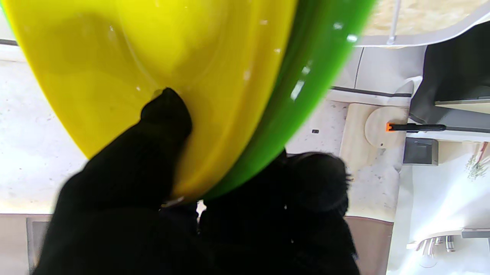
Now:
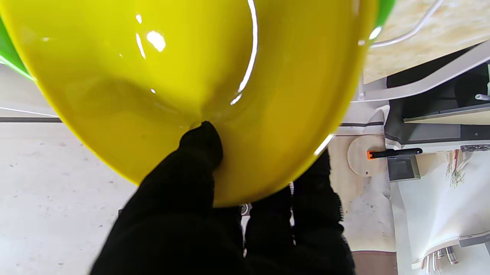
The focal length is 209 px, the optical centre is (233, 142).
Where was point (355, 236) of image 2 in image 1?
[357, 203]
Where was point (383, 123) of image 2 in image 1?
[410, 96]
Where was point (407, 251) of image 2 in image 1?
[405, 232]
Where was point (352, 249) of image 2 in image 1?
[351, 213]
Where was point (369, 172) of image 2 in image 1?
[384, 144]
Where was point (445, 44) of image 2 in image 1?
out of view
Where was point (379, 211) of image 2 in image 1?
[385, 183]
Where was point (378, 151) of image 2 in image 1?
[398, 124]
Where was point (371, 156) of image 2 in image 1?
[390, 128]
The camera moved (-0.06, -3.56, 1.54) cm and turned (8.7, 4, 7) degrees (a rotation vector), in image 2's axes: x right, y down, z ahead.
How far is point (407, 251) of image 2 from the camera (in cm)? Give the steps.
In image 1: (405, 232)
Lens distortion: small
Corrected for the turn = (405, 232) rotated by (-8.7, -4, -7) degrees = (404, 244)
Parallax in y = 244 - 251 = -7 px, too small to triangulate
Estimated depth ≈ 115.3 cm
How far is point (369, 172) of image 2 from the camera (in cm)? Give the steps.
In image 1: (384, 144)
Lens distortion: small
Corrected for the turn = (384, 144) rotated by (-8.7, -4, -7) degrees = (365, 158)
Parallax in y = 158 - 172 = -14 px
Pixels from centre = 158 - 142 = 16 px
Depth = (focal length × move down - pixels from centre × move ahead) / parallax = (209 × (-3.56) - 16 × 1.54) / (-14) = (-744.04 - 24.64) / (-14) = -768.68 / (-14) = 54.9 cm
